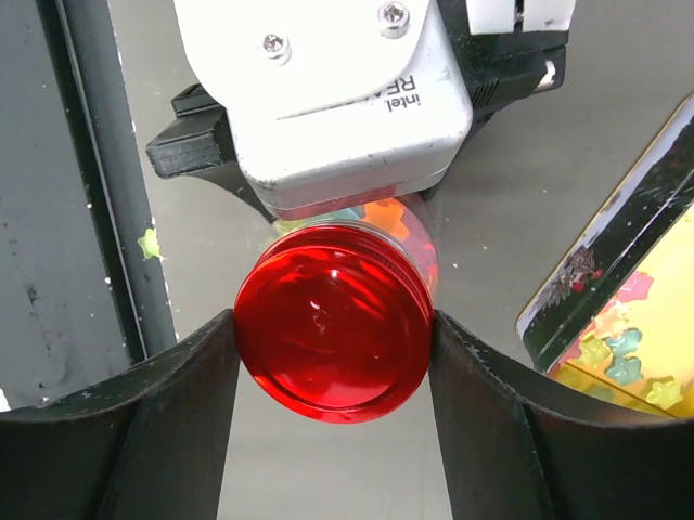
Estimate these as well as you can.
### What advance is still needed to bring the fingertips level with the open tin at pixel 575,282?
Roughly 61 mm ahead of the tips.

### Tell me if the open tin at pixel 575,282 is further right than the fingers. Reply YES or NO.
YES

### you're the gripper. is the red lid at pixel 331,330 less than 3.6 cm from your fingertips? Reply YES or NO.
YES

